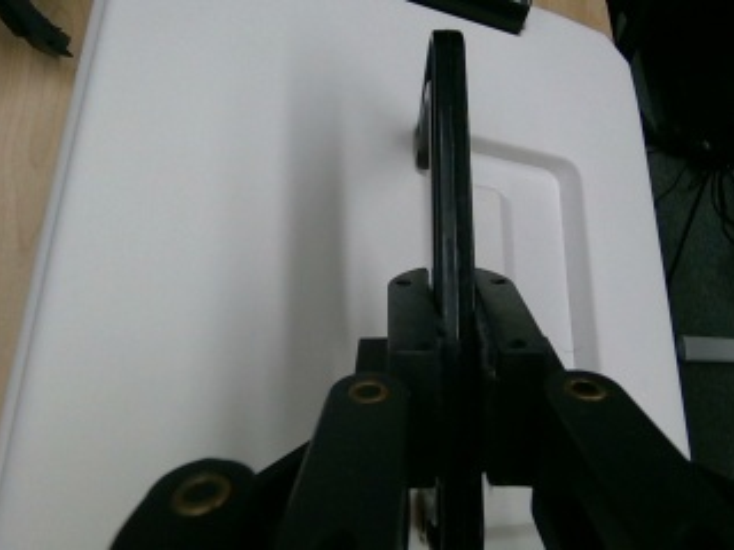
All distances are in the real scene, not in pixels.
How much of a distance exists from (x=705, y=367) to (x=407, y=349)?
58.80 inches

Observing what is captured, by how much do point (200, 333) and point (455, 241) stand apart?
0.392 ft

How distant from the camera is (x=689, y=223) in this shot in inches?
52.50

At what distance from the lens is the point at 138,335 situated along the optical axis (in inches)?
6.89

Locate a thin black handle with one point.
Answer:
(446,161)

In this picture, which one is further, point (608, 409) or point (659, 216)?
point (659, 216)

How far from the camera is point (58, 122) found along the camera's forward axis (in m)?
0.301

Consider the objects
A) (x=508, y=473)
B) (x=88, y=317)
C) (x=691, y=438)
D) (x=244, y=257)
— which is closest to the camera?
(x=508, y=473)

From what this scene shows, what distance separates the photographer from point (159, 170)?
0.191 m

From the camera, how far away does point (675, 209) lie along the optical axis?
4.385 feet

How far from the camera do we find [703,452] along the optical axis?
118.8cm

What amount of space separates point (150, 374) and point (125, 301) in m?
0.027

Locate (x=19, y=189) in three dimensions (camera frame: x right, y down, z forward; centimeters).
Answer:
(-19.0, -4.7, 28.7)

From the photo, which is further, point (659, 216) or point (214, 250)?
point (659, 216)

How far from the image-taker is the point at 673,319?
1.250 metres

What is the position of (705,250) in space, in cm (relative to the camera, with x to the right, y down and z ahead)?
(96.7, -6.9, 134.9)

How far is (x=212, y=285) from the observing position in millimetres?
187

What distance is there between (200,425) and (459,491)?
0.389 ft
